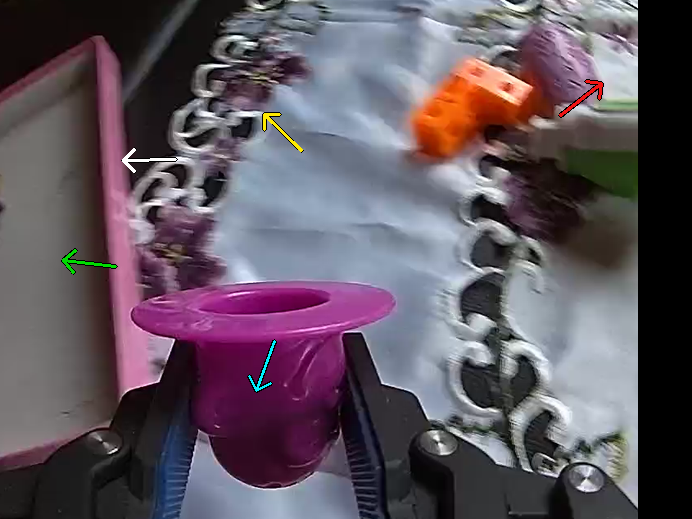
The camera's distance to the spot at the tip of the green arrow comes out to 26 cm.
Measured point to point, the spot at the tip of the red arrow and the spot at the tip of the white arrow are 30 cm apart.
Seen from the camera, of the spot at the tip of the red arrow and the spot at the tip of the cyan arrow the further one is the spot at the tip of the red arrow.
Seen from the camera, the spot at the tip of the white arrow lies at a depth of 29 cm.
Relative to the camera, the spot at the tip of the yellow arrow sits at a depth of 29 cm.
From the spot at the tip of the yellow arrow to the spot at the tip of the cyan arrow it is 22 cm.
